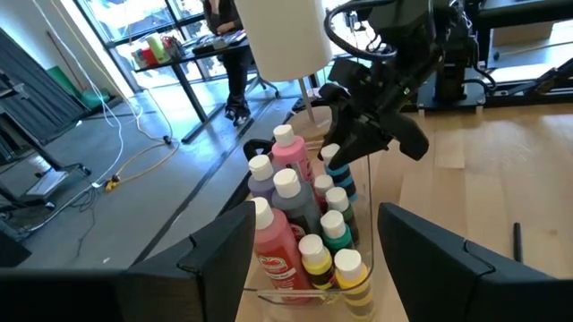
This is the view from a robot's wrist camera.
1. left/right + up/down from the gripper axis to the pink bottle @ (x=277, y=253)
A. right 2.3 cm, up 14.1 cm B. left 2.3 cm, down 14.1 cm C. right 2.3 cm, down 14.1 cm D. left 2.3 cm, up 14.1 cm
B
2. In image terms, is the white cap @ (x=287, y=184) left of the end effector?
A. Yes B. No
A
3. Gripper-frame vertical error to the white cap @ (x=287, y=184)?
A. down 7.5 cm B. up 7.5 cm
A
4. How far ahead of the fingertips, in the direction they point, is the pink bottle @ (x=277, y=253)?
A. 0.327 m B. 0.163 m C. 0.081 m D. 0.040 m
B
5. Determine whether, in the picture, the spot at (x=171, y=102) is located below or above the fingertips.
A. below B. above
B
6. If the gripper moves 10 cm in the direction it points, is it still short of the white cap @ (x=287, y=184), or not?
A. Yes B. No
A
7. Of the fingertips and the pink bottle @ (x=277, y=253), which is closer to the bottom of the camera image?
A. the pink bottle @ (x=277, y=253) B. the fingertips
A
